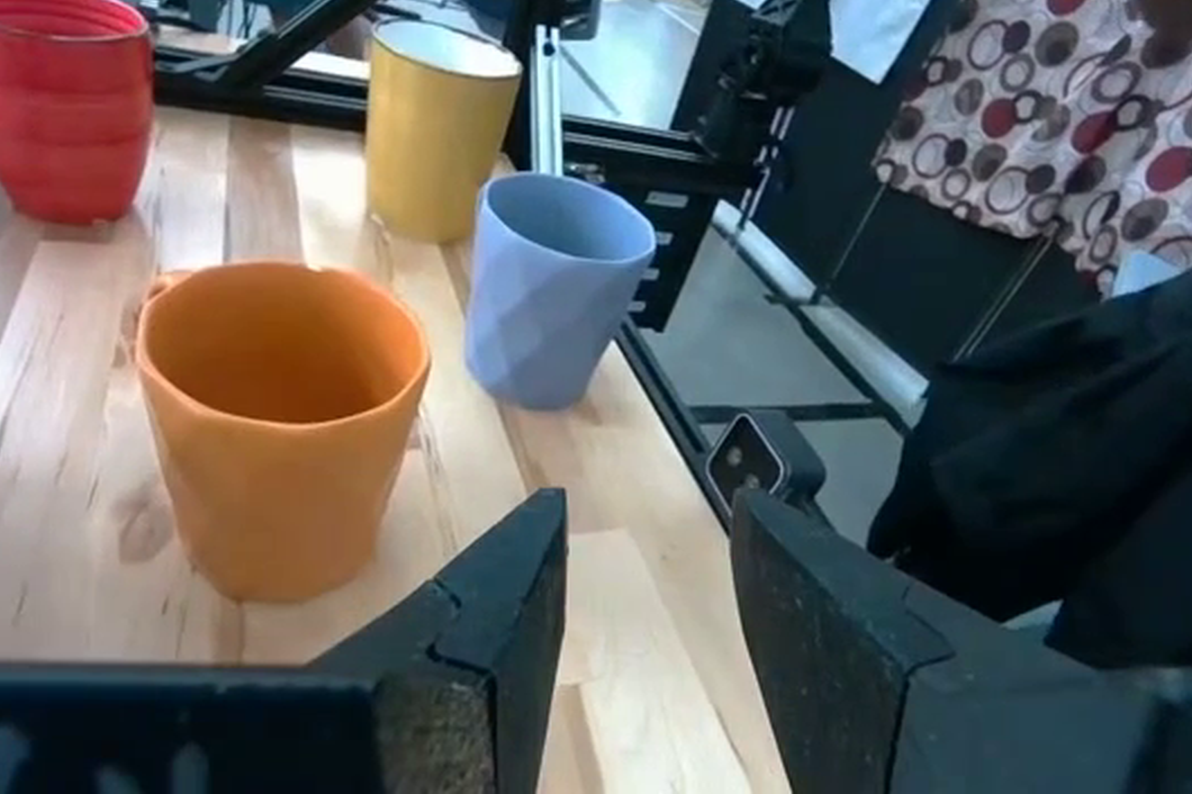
Input: What length does the orange mug near (284,363) have? Give it in m. A rough figure will do.
Output: 0.12 meters.
Input: Could a parallel gripper set to 0.1 meters close around the orange mug near (284,363)?
Output: Yes.
Input: Which one is closer up, the red mug near (43,43) or the orange mug near (284,363)?
Output: The orange mug.
